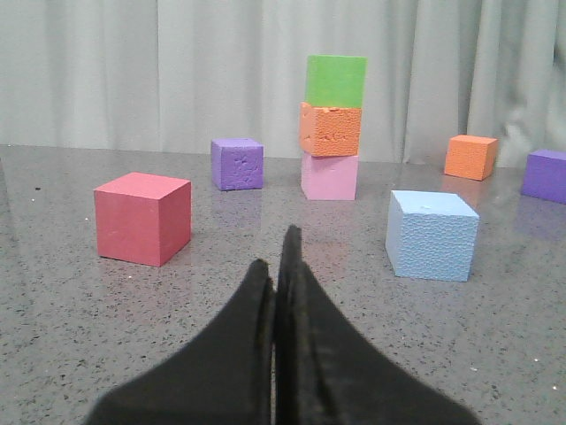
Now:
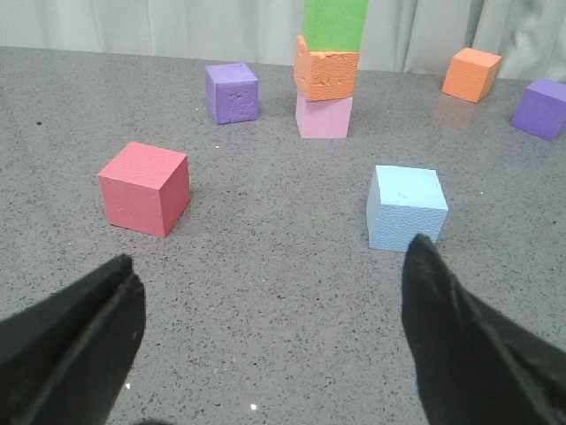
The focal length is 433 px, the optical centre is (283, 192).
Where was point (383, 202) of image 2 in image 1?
[405, 212]
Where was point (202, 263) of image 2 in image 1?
[202, 287]
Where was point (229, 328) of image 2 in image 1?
hidden
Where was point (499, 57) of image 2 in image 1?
[495, 139]
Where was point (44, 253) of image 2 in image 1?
[18, 278]
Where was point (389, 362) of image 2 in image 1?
[442, 375]
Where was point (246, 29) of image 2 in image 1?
[250, 125]
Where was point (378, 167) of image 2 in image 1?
[394, 193]
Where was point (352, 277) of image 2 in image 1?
[380, 299]
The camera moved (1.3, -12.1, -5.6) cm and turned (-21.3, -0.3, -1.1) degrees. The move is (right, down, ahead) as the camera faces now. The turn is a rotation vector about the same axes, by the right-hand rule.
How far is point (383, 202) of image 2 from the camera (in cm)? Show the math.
Match in image 1: (405, 212)
Lens distortion: small
Corrected for the turn = (405, 212) rotated by (21.3, 0.3, 1.1) degrees = (415, 48)
Parallax in y = 48 - 202 = -154 px
Pixels from centre = 48 - 192 = -144 px
Depth = (focal length * move down - pixels from centre * move ahead) / parallax = (433 * (-12.1) - (-144) * (-5.6)) / (-154) = (-5239.3 - 806.4) / (-154) = -6045.7 / (-154) = 39.3 cm
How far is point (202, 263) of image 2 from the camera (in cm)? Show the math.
Match in image 1: (202, 287)
Lens distortion: small
Corrected for the turn = (202, 287) rotated by (21.3, 0.3, 1.1) degrees = (205, 122)
Parallax in y = 122 - 263 = -141 px
Pixels from centre = 122 - 192 = -70 px
Depth = (focal length * move down - pixels from centre * move ahead) / parallax = (433 * (-12.1) - (-70) * (-5.6)) / (-141) = (-5239.3 - 392) / (-141) = -5631.3 / (-141) = 39.9 cm
